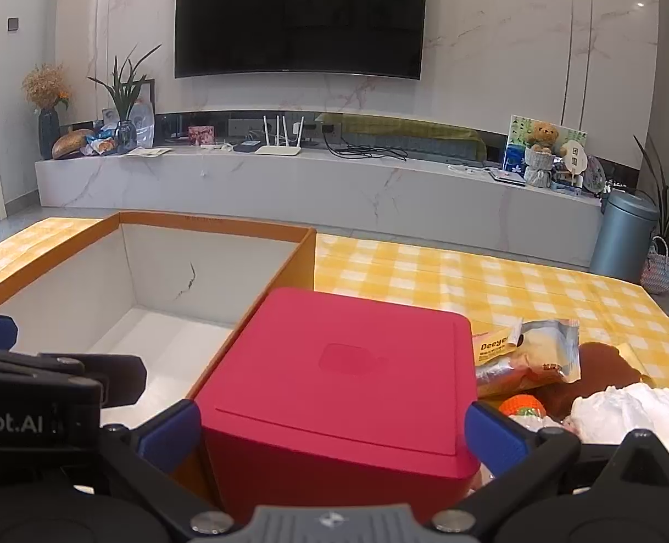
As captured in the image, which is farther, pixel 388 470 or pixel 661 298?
pixel 661 298

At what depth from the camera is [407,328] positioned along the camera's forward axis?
0.718 feet

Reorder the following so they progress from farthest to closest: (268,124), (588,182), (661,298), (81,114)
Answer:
(81,114) → (268,124) → (588,182) → (661,298)

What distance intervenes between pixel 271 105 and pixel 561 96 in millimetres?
1407

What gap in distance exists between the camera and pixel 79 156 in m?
2.04

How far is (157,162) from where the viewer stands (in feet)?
6.29

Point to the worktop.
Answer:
[505, 276]

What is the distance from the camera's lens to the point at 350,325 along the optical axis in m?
0.22

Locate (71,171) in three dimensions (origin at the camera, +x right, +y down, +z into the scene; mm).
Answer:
(-1560, -632, 2054)

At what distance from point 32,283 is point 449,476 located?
33.5 cm

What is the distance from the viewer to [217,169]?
1872 mm

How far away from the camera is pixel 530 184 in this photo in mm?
1676

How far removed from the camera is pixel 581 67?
59.62 inches

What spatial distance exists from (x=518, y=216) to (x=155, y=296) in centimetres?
161.2

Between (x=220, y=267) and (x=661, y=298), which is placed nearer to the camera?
(x=220, y=267)

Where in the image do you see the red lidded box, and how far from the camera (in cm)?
[345,374], 18.4 cm

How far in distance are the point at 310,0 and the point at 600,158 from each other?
1553 mm

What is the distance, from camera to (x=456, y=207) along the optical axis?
1.71 meters

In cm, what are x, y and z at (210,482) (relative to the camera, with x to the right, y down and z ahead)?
(-5.8, 9.7, 16.8)
